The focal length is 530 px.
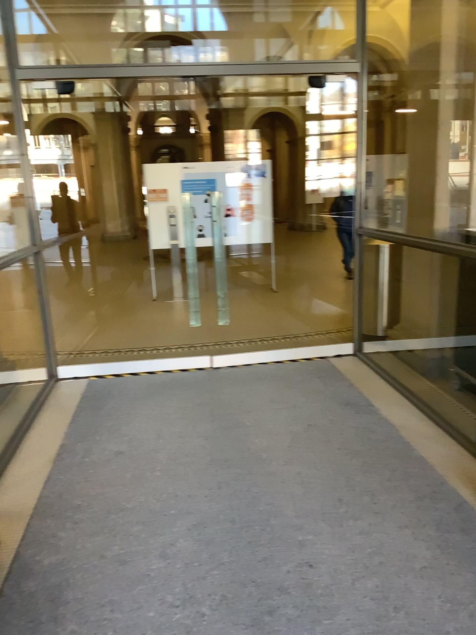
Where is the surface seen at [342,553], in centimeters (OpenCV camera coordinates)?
(44, 103, 222)

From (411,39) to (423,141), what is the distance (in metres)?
0.81

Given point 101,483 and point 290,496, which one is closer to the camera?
point 290,496

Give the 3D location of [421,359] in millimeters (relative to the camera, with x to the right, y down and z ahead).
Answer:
(1542, 410, 4398)

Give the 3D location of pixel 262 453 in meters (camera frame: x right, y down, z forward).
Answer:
(0.15, 0.84, 3.09)

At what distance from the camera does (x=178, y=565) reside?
2193 millimetres

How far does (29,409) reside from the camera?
12.6ft

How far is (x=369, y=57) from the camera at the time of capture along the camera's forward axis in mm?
4352

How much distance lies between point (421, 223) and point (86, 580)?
3379 millimetres

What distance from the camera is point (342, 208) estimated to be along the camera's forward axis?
475 centimetres

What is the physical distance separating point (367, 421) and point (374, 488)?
2.59 ft

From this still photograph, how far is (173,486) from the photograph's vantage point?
279cm

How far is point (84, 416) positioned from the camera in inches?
145

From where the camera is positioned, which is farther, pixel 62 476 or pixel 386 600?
pixel 62 476

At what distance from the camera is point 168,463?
3.01 m

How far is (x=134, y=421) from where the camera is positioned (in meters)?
3.57

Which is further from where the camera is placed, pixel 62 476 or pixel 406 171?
pixel 406 171

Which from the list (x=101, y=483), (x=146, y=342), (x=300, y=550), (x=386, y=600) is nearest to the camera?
(x=386, y=600)

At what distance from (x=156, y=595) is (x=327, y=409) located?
1918 millimetres

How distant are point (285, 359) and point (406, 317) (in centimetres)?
109

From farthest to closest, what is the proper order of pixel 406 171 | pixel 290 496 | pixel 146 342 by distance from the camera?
1. pixel 146 342
2. pixel 406 171
3. pixel 290 496

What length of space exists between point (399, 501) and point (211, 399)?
1.70 meters

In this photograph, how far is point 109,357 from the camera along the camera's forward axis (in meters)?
4.70
